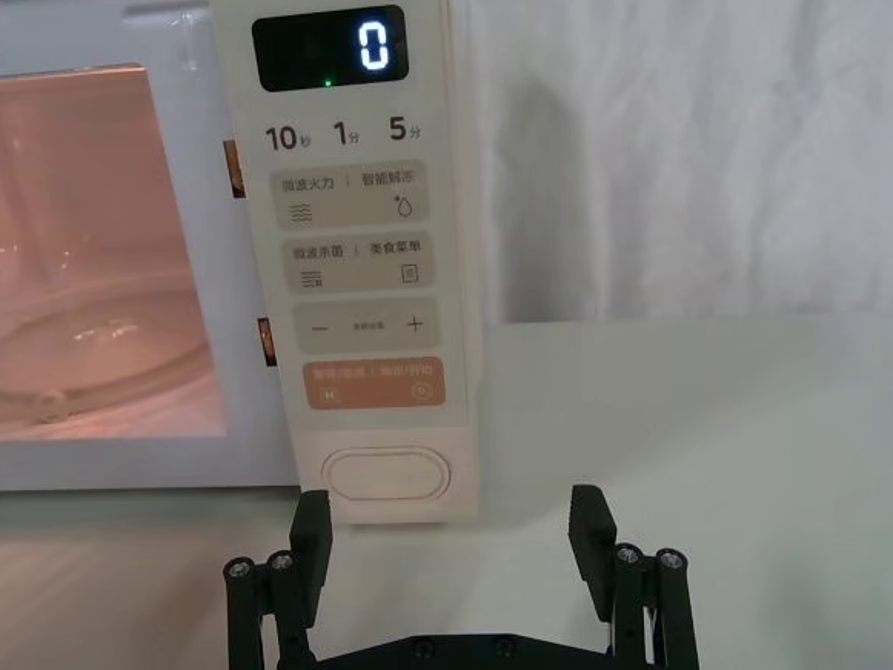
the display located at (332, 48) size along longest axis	5 cm
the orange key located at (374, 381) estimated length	6 cm
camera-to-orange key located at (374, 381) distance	25 cm
